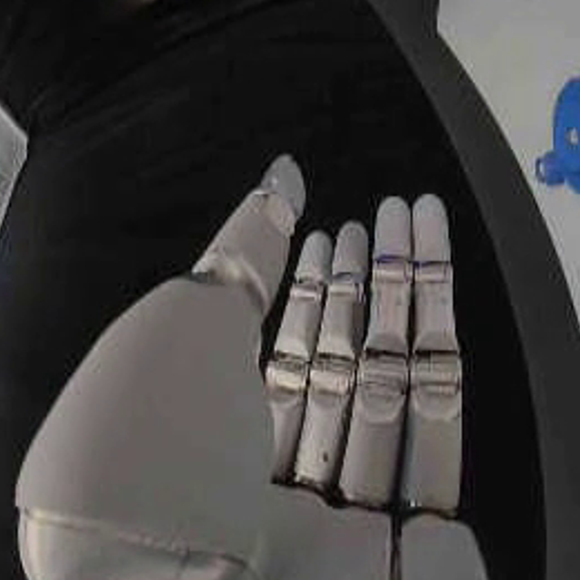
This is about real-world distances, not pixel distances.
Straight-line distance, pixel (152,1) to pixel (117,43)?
The actual distance between pixel (152,1) and pixel (117,43) is close to 26.0 centimetres.
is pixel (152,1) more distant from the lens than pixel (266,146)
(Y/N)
Y
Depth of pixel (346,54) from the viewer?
In camera coordinates, pixel (346,54) has a depth of 89.5 centimetres.
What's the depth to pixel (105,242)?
The camera sees pixel (105,242) at a depth of 85.2 centimetres.
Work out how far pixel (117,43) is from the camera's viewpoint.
In this image, the depth of pixel (117,43) is roughly 112.7 centimetres.
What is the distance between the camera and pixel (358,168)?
The camera sees pixel (358,168) at a depth of 74.5 centimetres.
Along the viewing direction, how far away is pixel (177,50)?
Measured from the camera, pixel (177,50) is 114.1 centimetres away.
